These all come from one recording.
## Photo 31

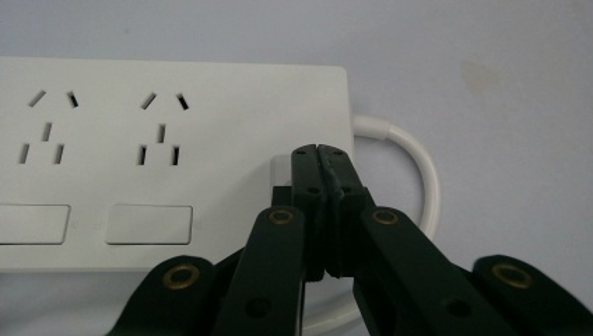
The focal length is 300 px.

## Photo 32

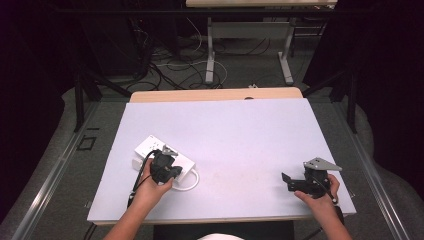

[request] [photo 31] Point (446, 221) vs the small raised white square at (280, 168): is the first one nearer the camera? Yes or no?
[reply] no
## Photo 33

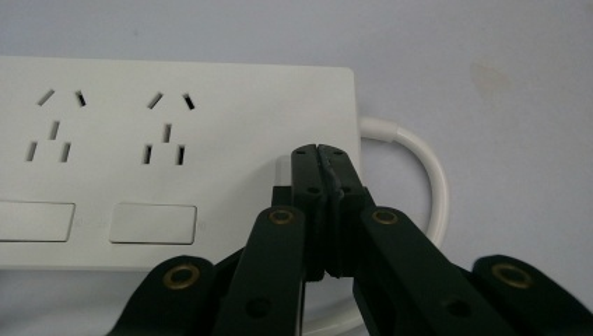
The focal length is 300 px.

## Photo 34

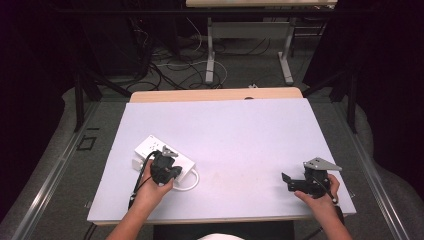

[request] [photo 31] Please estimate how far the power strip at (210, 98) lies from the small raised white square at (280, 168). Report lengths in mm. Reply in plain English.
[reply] Measured point to point, the power strip at (210, 98) and the small raised white square at (280, 168) are 43 mm apart.
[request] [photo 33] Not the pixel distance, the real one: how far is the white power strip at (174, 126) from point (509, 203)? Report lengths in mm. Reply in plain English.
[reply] Measured point to point, the white power strip at (174, 126) and point (509, 203) are 155 mm apart.
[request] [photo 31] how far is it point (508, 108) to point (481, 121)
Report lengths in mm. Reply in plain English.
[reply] The actual distance between point (508, 108) and point (481, 121) is close to 18 mm.
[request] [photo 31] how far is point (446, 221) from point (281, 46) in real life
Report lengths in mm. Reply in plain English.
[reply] Point (446, 221) lies at a distance from point (281, 46) of about 122 mm.
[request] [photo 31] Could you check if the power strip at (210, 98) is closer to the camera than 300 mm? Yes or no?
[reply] yes
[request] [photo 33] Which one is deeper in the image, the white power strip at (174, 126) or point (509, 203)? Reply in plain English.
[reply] Of point (509, 203) and the white power strip at (174, 126), the one with the larger depth is point (509, 203).
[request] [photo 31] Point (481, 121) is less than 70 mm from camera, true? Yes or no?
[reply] no
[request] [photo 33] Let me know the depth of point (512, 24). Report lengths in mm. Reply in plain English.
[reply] The camera sees point (512, 24) at a depth of 174 mm.
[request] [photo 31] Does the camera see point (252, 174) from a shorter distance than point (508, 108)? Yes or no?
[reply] yes
